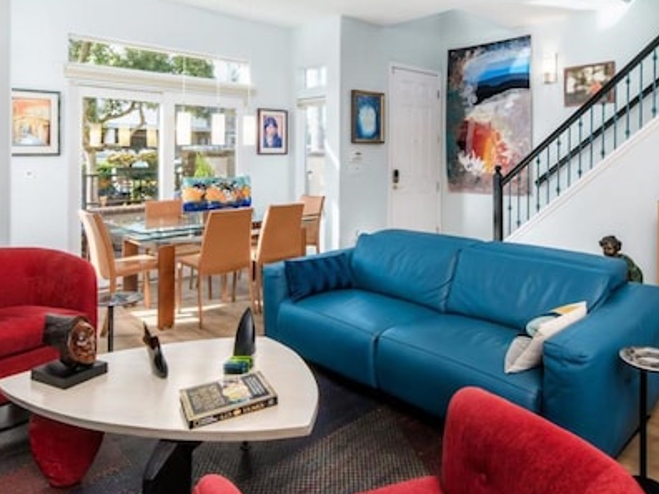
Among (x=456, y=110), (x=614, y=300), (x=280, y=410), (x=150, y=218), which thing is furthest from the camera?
(x=456, y=110)

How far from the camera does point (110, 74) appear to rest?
18.9ft

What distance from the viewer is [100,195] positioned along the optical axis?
5904 millimetres

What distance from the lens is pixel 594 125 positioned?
574 centimetres

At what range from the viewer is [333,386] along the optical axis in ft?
10.8

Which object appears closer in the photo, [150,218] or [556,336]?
[556,336]

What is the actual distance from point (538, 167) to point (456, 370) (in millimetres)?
4648

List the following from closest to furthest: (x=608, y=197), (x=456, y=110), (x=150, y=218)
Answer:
(x=608, y=197)
(x=150, y=218)
(x=456, y=110)

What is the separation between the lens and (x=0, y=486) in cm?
246

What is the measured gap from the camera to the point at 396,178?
23.2 ft

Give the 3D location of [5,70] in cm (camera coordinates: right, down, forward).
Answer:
(-215, -119, 417)

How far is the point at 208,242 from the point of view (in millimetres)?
4679

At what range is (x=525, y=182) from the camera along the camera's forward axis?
6.50m

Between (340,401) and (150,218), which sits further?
(150,218)

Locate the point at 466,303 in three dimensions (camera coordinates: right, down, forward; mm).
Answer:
(782, 322, 3102)

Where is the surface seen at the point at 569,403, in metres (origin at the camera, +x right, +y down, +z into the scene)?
(0.92, 0.60, 2.02)

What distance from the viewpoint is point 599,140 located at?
5.64 meters

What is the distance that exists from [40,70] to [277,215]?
2457 millimetres

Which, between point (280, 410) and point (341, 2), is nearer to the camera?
point (280, 410)

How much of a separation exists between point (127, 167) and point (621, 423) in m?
5.28

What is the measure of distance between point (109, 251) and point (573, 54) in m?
5.09

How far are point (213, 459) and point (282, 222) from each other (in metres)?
2.76

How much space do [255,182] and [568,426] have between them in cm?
544
